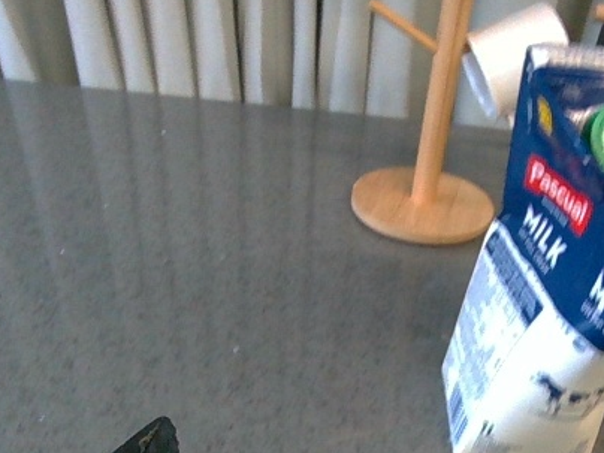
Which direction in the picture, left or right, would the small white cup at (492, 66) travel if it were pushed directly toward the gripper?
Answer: Left.
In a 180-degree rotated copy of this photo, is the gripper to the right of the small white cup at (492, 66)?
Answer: Yes.
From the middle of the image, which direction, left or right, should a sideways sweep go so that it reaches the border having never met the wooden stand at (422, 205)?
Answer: Left.
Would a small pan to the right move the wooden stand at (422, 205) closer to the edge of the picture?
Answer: No.
